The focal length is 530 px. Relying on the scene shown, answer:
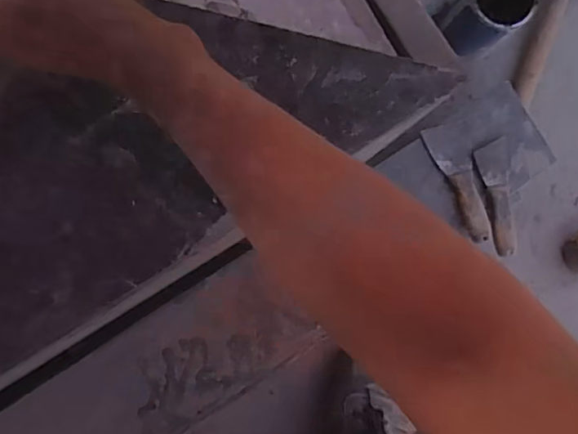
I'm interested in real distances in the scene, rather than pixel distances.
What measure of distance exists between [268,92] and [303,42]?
0.05 metres

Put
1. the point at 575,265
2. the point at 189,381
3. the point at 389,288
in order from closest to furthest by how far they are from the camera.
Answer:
the point at 389,288 < the point at 189,381 < the point at 575,265

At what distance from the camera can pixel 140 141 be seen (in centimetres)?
40.2

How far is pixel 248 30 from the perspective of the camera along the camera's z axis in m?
0.43

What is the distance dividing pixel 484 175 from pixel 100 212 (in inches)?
23.33

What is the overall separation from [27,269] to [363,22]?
0.35m

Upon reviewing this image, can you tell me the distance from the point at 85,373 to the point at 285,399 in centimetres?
30.1

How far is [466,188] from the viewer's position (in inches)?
30.88

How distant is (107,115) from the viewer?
1.317ft

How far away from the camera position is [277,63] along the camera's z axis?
1.398ft

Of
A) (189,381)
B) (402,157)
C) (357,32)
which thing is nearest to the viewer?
(357,32)

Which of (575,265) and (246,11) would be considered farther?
(575,265)

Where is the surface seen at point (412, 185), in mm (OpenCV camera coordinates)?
(181, -47, 791)

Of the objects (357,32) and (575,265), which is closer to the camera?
(357,32)

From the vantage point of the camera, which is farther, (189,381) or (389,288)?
(189,381)

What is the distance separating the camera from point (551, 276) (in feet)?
2.96

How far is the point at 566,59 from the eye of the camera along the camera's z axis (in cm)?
95.1

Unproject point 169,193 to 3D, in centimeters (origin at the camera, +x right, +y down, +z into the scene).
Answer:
(-9.3, -1.8, 39.9)

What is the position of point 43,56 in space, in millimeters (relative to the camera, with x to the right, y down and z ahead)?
(-135, -88, 281)

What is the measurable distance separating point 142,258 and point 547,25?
0.84 metres

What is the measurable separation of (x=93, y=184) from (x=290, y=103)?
0.17 metres

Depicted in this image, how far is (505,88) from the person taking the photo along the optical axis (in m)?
0.84

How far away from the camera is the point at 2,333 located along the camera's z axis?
0.38 meters
